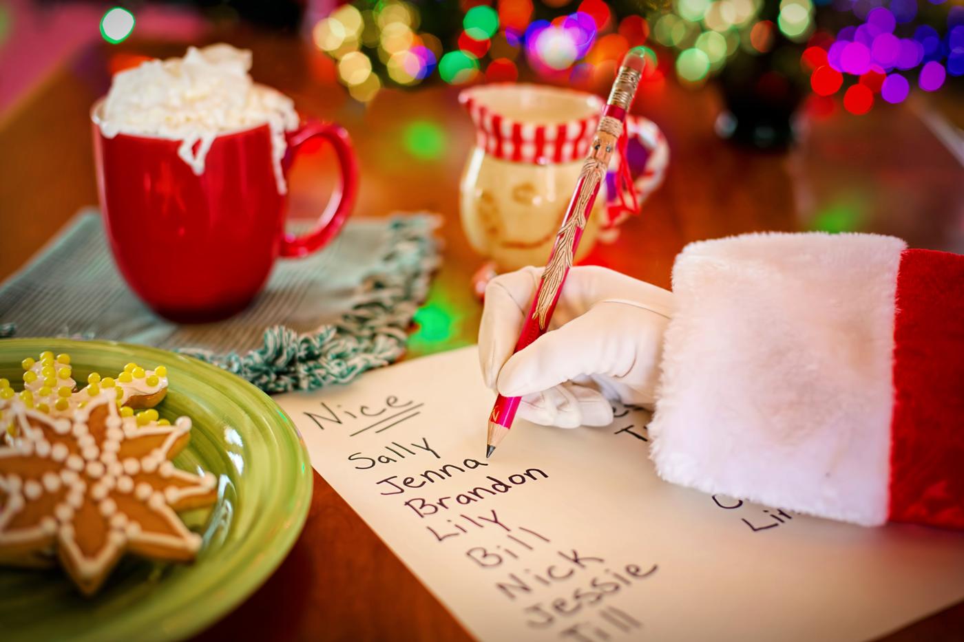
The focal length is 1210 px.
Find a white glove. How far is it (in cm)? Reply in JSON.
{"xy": [575, 345], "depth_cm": 50.2}
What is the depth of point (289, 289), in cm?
66.1
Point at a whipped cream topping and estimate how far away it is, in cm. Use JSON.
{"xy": [197, 104], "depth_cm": 57.7}
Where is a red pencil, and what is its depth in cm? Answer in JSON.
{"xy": [570, 230], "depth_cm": 51.9}
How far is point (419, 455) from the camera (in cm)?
51.8
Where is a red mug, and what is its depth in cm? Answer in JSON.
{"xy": [208, 215], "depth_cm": 58.3}
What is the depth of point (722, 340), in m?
0.48
